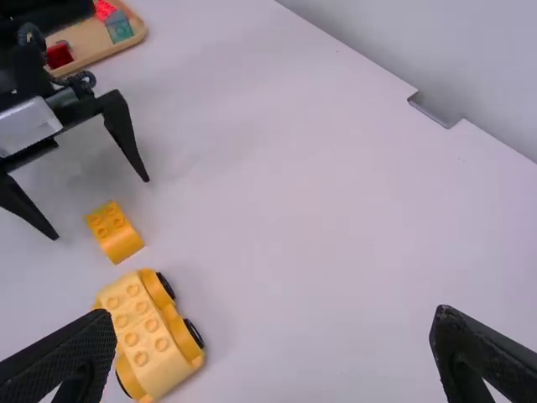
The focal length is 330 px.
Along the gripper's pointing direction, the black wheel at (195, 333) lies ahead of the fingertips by 116 mm.
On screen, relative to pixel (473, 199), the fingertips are lower.
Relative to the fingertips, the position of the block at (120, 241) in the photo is higher.
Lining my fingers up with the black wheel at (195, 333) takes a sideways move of 59 mm to the left.
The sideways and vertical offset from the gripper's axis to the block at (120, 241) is 136 mm to the left and 86 mm down.
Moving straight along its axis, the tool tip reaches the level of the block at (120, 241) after 182 mm.
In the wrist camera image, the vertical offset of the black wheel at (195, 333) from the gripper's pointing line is 129 mm down.
